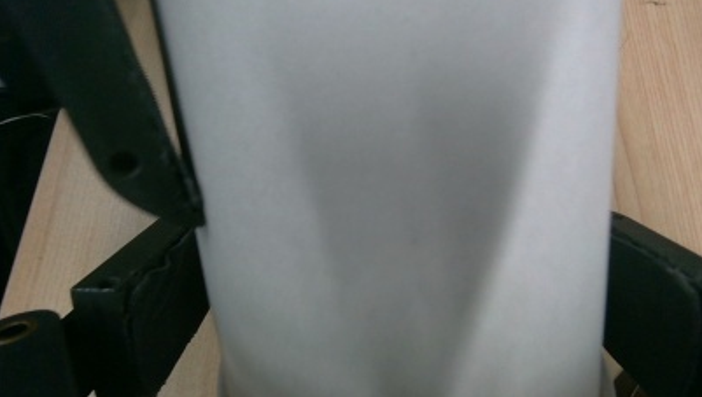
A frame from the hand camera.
How far from point [16, 203] is point [494, 278]?
A) 0.603 meters
B) 0.296 meters
C) 0.145 meters
-> B
Distance of point [547, 345] from the lens?
A) 0.061 meters
B) 0.105 meters
-> A
Please tell me whether point [41, 149] or point [265, 167] is farther from the camera.
A) point [41, 149]
B) point [265, 167]
-> A
Tell me the distance between point [265, 167] and point [547, 345].
A) 0.020 meters
B) 0.033 meters
C) 0.013 meters
D) 0.052 meters
-> D
Find the depth of point [16, 203].
A) 0.239 meters
B) 0.844 meters
C) 0.449 meters
-> A
how far point [659, 317] from point [41, 149]
A) 0.351 meters
B) 0.174 meters
-> A
